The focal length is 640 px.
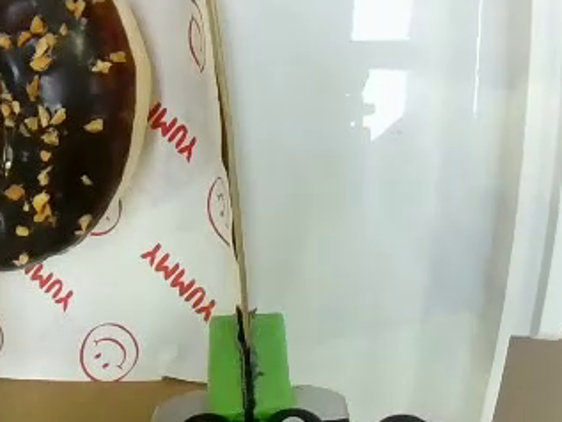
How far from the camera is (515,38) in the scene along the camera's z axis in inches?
5.69

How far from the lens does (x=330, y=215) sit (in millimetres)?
169

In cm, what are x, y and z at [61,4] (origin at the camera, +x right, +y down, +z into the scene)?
(-4.6, -4.4, 12.5)

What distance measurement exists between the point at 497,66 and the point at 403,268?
0.06 metres

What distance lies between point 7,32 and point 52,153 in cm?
2.8

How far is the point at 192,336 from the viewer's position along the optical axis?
0.18m

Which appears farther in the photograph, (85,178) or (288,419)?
(85,178)

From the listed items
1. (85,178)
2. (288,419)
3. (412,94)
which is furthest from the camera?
(412,94)

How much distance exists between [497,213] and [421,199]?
21mm

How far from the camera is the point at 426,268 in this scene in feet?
0.56

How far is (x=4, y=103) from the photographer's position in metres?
0.13

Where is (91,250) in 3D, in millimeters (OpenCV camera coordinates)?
(-54, 12, 177)

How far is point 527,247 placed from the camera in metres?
0.15

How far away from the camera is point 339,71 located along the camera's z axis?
16.0 cm

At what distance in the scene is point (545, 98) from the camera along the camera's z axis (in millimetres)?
138

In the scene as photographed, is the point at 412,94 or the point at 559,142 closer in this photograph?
the point at 559,142

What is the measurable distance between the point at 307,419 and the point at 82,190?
0.07 metres
